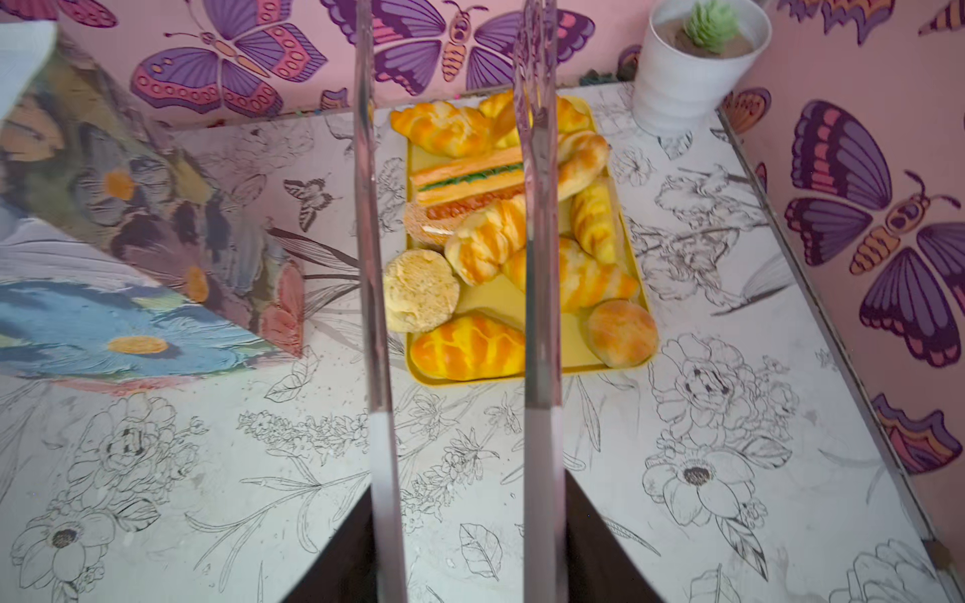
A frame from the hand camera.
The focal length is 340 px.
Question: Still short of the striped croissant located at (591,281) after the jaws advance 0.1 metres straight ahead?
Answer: yes

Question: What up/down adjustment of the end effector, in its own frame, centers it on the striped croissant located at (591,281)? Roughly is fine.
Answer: 0.06 metres down

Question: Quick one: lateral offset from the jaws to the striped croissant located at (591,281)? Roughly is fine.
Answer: 0.12 metres right

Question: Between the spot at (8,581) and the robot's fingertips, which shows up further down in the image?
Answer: the spot at (8,581)

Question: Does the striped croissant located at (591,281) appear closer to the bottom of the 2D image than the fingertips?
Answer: no

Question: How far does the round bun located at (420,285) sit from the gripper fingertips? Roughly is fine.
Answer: 0.26 metres

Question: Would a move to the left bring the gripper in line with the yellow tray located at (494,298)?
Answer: no

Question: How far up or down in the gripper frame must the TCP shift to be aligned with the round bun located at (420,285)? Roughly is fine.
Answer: 0.06 metres down

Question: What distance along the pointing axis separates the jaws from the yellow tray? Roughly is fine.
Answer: 0.29 metres

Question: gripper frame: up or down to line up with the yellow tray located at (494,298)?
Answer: down

